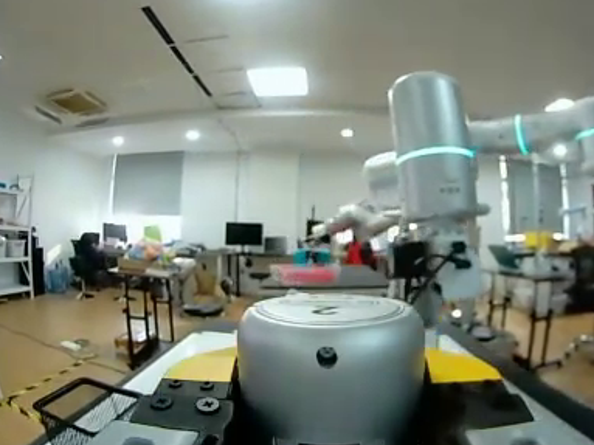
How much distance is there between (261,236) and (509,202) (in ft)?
12.234

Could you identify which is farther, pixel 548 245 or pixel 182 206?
pixel 182 206

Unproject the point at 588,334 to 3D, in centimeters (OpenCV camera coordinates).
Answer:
(269.9, 112.2, 206.0)

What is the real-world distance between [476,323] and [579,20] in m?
2.596

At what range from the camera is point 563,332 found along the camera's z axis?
2269 mm

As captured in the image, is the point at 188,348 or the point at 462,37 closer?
the point at 188,348

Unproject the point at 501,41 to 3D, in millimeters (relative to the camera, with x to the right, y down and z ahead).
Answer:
(1723, -1576, 2112)

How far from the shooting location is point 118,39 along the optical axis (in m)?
2.250

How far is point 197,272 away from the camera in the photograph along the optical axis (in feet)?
11.513

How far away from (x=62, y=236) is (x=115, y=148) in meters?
1.753

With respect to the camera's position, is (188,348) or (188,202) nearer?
(188,348)

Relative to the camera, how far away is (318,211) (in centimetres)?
490.6

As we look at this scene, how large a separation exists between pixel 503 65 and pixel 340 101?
2.006 meters

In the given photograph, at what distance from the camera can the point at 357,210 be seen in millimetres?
1825

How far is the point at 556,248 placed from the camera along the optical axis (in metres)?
3.433

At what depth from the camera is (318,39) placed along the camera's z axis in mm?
2507

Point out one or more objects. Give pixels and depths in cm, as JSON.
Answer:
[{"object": "silver cylindrical inspection probe", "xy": [331, 402], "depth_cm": 7.0}]

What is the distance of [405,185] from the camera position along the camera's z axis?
1.207ft
